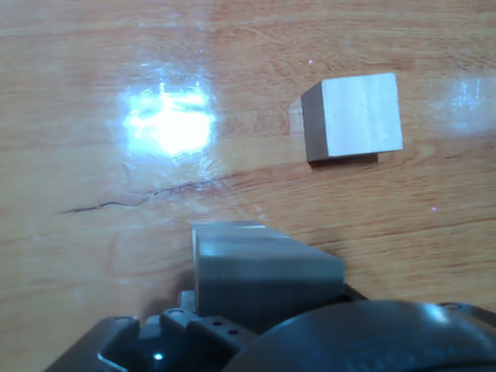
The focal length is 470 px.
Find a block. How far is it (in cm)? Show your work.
Position in the image: (350, 113)
Edges: (302, 122), (398, 110)
Apparent size = √((398 - 302)² + (122 - 110)²) = 97 px
True size ≈ 7.8 cm
Distance = focal length · true size / apparent size = 470 · 7.8 / 97 = 37.8 cm
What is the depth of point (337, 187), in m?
0.423
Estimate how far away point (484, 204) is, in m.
0.425
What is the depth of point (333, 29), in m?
0.423
